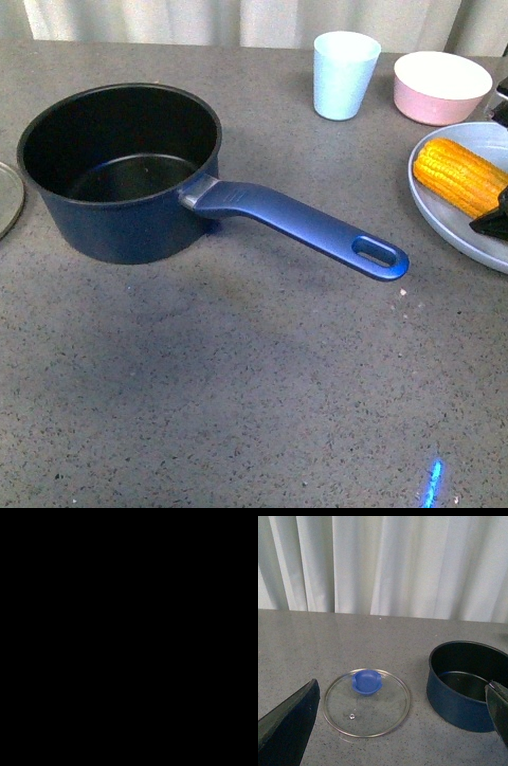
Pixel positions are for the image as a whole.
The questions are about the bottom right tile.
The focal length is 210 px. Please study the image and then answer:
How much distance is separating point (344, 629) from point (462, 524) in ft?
1.488

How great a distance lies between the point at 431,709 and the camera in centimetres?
39.0

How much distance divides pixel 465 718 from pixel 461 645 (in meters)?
0.158

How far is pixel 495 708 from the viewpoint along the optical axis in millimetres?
92

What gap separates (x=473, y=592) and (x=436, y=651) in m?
0.372

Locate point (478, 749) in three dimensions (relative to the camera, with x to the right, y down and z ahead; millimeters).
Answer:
(151, 171, 324)

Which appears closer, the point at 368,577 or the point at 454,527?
the point at 454,527

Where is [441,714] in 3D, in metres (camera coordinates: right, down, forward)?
(0.104, 0.133, 0.371)

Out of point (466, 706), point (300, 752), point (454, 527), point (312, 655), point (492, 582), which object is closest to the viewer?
point (300, 752)

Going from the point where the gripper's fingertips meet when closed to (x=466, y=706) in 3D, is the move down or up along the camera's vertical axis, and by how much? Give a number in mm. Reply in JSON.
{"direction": "down", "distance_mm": 78}

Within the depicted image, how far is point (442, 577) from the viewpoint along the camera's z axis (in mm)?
658

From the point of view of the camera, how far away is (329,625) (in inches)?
26.82

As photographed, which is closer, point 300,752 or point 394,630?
point 300,752

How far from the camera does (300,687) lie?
43.3 cm

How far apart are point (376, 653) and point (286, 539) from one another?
439mm

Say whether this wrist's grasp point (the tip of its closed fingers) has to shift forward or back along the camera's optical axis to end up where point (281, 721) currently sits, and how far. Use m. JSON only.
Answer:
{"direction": "back", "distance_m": 0.032}

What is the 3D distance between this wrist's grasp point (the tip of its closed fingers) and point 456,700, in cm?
25.5

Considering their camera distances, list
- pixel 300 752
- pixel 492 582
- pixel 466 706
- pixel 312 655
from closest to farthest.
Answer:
pixel 300 752 → pixel 466 706 → pixel 312 655 → pixel 492 582

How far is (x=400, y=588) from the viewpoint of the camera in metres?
0.711

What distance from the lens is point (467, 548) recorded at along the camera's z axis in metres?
0.621

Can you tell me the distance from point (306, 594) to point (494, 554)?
604 mm

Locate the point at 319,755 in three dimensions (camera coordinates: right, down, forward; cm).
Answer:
(-9.6, 17.2, 30.7)

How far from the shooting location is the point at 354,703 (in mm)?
397

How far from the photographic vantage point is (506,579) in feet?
2.154

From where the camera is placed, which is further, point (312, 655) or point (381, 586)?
point (381, 586)

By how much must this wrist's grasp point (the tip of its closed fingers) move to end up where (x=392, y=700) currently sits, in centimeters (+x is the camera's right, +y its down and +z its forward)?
(1.1, 9.4, 30.2)
